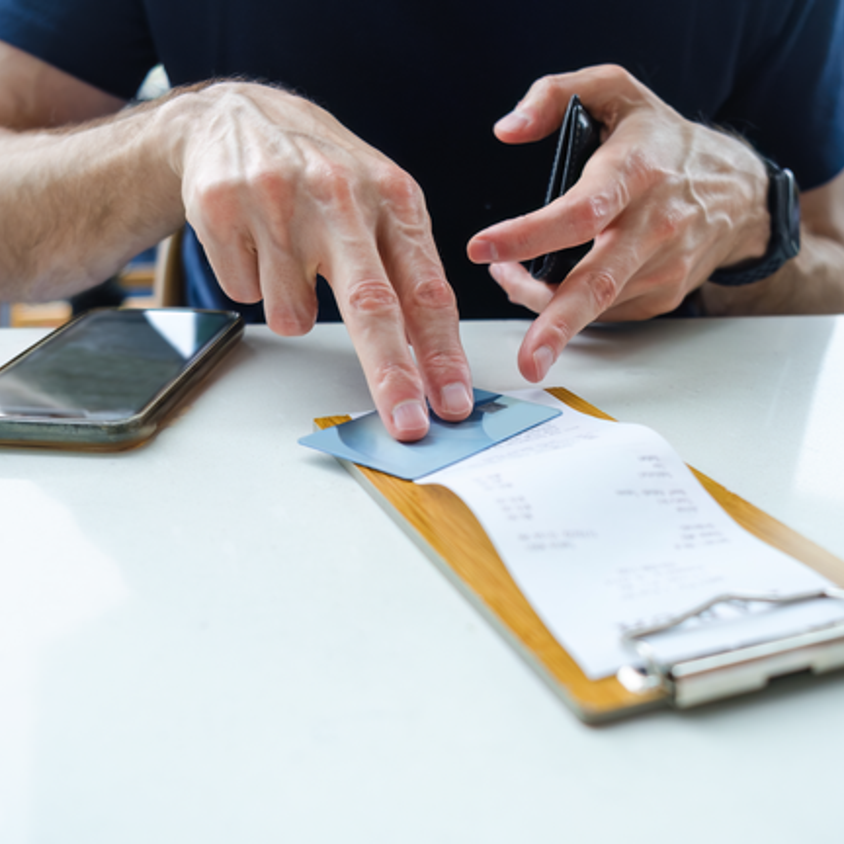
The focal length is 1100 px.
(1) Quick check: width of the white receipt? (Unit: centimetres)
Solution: 6.5 centimeters, roughly.
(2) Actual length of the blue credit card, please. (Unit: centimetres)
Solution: That's around 9.2 centimeters.
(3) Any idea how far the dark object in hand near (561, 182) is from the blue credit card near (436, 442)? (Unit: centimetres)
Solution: About 16.2 centimeters apart.
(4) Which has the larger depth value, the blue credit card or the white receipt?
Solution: The blue credit card, it's more distant.
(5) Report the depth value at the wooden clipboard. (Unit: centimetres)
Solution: Close to 28.8 centimeters.
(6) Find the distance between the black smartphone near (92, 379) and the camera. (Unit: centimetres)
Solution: Approximately 43.0 centimeters.
